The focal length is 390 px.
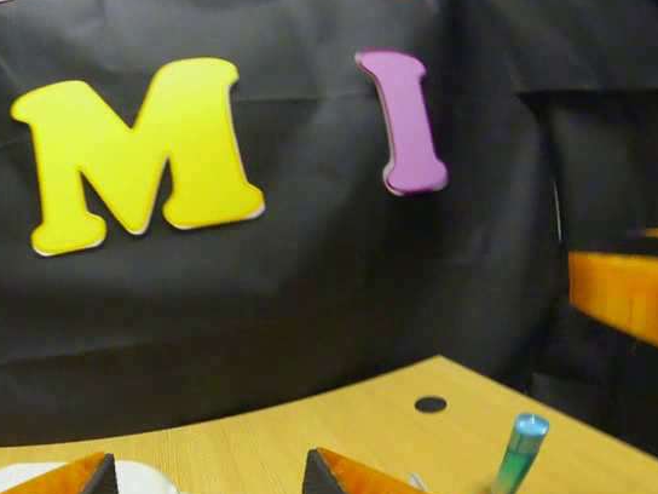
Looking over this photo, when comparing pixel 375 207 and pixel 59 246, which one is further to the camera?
pixel 375 207

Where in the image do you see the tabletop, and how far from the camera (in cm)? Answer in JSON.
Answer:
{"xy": [293, 434], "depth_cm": 48.5}

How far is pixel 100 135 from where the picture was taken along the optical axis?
449 millimetres

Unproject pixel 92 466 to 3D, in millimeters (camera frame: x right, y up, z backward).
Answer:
(-76, -86, -92)

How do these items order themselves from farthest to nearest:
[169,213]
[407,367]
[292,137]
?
1. [407,367]
2. [292,137]
3. [169,213]

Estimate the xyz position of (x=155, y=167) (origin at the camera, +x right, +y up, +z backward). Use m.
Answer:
(-0.233, 0.132, -0.486)

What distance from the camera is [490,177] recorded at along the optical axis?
80.4 cm

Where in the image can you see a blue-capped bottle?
(518, 458)

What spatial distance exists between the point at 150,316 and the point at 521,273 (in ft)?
2.701

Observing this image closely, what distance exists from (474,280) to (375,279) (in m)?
0.264

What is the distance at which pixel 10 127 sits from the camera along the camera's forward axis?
0.386m

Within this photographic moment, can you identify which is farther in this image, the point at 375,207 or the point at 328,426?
the point at 375,207

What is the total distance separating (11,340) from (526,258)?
1.058m

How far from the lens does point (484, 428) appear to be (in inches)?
18.43

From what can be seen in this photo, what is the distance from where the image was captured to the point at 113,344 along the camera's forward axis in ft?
1.505

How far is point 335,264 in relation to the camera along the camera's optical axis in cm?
61.8

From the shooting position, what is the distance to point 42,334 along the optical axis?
16.15 inches

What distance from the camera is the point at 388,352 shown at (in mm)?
687

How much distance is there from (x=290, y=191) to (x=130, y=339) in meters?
0.346
